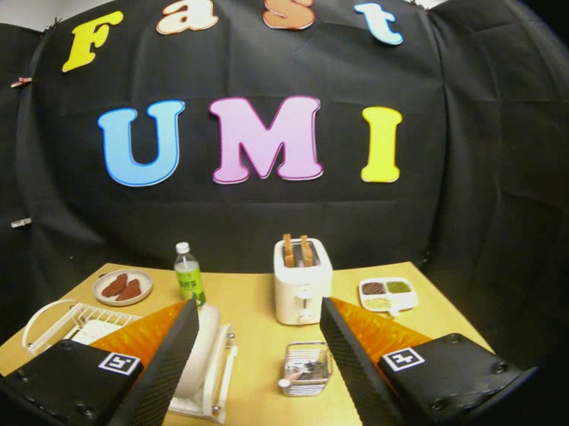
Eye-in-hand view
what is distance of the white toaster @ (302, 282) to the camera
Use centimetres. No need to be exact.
45 cm
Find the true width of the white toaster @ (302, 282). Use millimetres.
116 mm
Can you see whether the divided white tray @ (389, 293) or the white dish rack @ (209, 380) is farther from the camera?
The divided white tray
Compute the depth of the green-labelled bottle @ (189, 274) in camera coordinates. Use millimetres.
517 mm
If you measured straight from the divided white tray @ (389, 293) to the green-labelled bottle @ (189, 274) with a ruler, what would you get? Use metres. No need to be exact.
0.50 m
